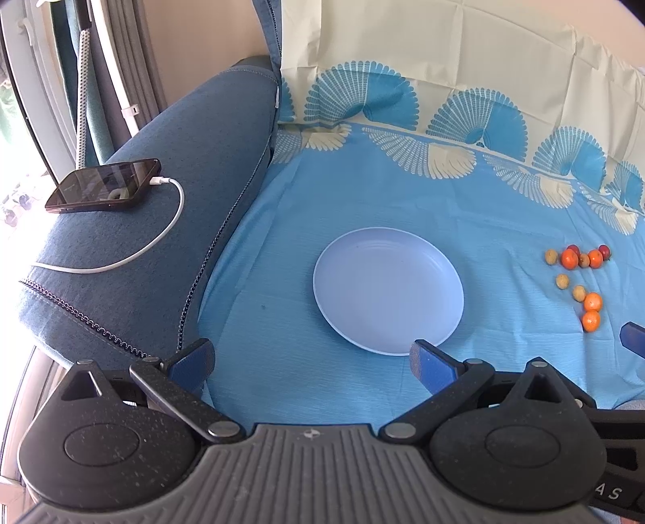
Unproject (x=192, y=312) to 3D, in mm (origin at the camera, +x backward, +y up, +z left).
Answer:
(-345, -53, 150)

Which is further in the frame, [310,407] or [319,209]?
[319,209]

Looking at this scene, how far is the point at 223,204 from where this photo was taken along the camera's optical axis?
1.360 ft

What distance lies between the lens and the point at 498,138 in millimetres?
577

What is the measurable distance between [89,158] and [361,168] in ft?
2.34

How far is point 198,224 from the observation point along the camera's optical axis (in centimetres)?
35.2

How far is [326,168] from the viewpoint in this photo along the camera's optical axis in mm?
547

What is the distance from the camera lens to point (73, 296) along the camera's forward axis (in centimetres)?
20.2

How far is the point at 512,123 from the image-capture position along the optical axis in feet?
1.78

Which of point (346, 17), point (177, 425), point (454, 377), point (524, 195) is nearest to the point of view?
point (177, 425)

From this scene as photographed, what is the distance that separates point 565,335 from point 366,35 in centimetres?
67.5

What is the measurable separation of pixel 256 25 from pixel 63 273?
31.63 inches

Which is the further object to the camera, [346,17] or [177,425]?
[346,17]

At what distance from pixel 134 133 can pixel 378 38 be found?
0.66 metres

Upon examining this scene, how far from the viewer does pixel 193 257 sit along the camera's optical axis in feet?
1.13

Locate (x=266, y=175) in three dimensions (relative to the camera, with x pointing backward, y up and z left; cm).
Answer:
(-55.4, 18.1, 9.3)

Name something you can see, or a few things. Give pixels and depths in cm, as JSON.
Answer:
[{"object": "glossy phone", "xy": [103, 185], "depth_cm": 27.0}, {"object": "upholstered armrest", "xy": [181, 133], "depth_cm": 36.6}]

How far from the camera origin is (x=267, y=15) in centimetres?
50.5
